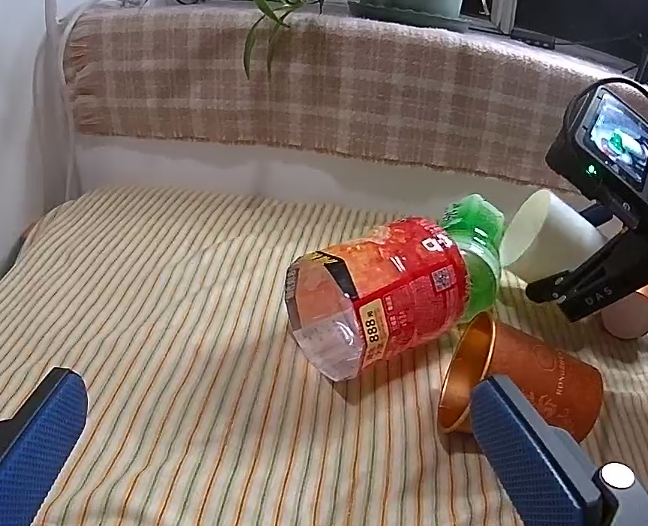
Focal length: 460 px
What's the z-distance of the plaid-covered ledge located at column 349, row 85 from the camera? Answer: I'd estimate 413 mm.
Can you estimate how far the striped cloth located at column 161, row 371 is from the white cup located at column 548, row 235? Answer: ~281 mm
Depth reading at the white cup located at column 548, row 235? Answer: That's 308 mm.
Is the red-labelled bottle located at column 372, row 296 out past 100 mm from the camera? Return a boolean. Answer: true
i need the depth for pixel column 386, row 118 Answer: About 427 mm from the camera.
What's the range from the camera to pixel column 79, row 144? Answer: It's about 459 mm away.
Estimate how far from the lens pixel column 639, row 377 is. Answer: 305 mm, roughly.
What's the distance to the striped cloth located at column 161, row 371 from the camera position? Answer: Close to 272 mm.
